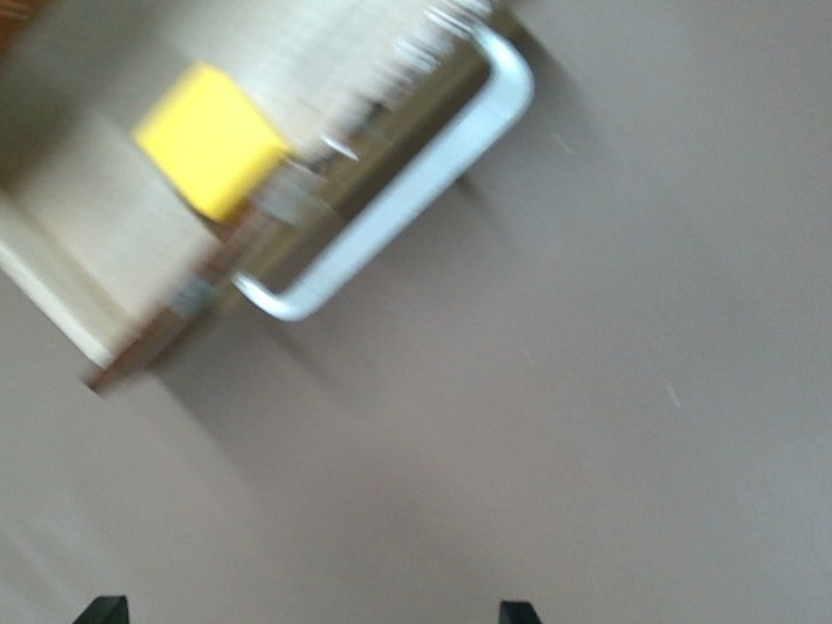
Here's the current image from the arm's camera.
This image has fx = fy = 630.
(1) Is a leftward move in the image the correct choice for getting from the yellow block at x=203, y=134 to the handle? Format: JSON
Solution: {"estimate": "no"}
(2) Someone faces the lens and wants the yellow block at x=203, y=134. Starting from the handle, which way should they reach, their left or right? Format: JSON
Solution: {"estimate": "right"}
